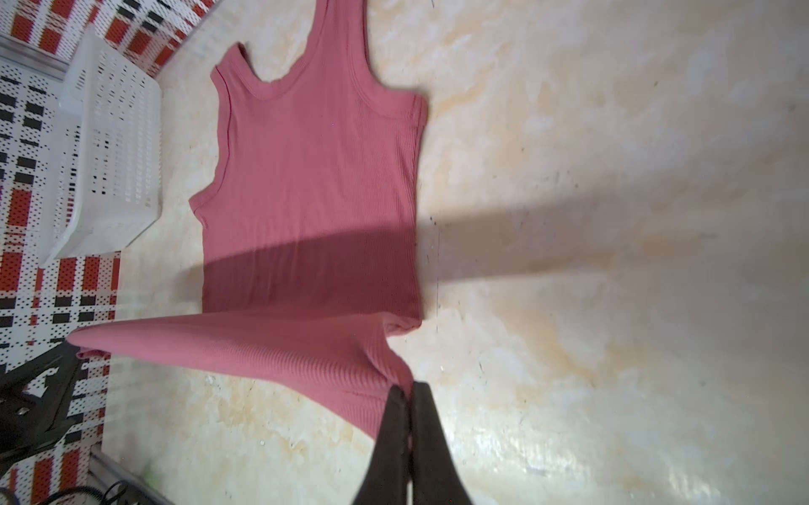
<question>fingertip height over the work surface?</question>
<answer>10.4 cm.</answer>
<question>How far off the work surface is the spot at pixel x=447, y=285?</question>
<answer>0.0 cm.</answer>
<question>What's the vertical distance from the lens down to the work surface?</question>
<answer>18.9 cm.</answer>
